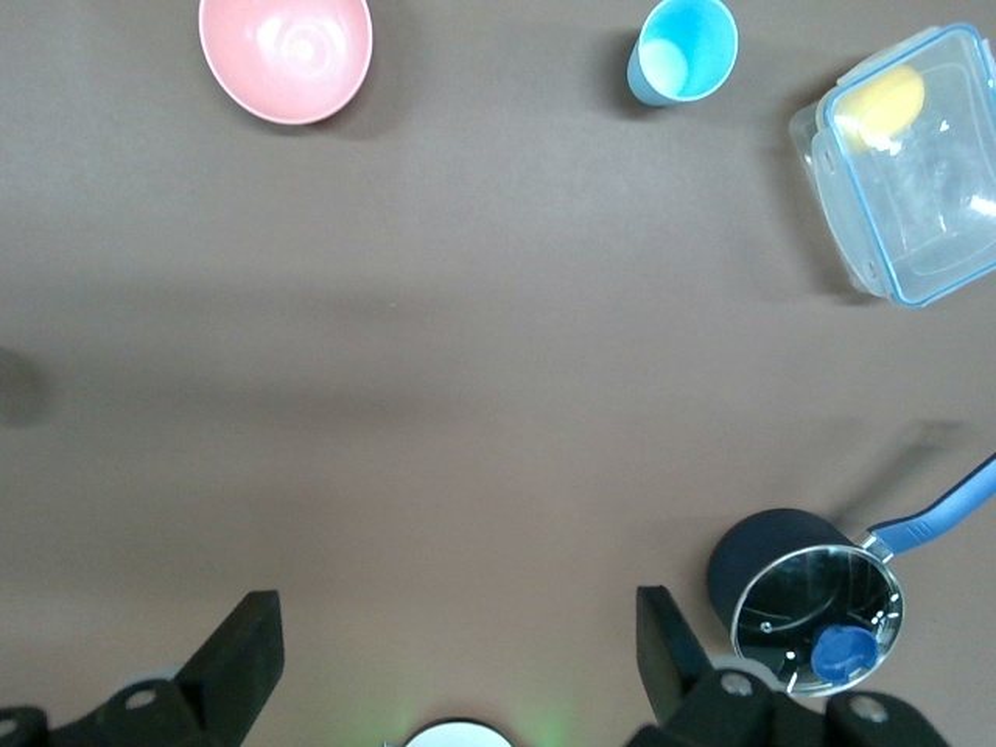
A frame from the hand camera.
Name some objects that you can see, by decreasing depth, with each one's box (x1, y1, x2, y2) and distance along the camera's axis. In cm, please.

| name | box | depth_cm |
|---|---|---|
| saucepan with blue handle | [707, 454, 996, 696] | 61.6 |
| blue cup | [627, 0, 738, 106] | 52.2 |
| pink bowl | [199, 0, 372, 124] | 51.2 |
| clear plastic food container | [791, 25, 996, 307] | 50.5 |
| yellow lemon | [834, 65, 924, 151] | 49.4 |

